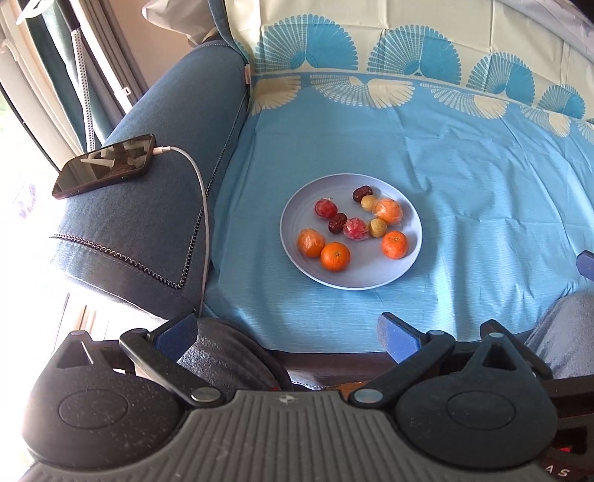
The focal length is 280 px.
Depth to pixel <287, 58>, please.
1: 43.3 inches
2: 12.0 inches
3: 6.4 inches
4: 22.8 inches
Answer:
4
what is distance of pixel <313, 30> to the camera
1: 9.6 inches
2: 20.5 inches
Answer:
2
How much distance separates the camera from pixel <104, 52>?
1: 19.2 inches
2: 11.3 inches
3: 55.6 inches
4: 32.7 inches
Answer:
1
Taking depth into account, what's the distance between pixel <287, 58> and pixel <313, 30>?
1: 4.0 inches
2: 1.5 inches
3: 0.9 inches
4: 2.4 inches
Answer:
1
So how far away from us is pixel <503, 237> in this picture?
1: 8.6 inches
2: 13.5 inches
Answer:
2
